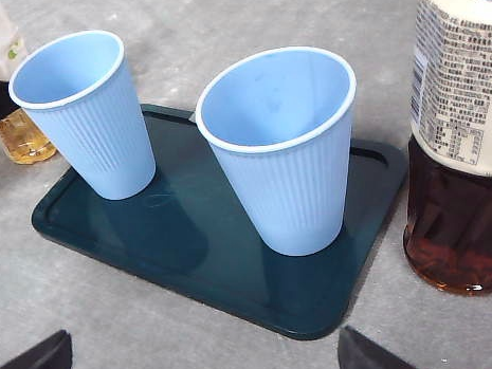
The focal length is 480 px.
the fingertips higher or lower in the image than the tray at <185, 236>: lower
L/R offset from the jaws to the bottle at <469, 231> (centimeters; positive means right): 12.6
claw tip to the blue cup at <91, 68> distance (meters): 0.287
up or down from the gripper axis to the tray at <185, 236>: down
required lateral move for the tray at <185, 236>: left
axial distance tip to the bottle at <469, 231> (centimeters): 11.0
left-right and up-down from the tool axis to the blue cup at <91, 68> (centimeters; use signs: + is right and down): [-8.4, -5.6]
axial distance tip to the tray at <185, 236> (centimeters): 21.7
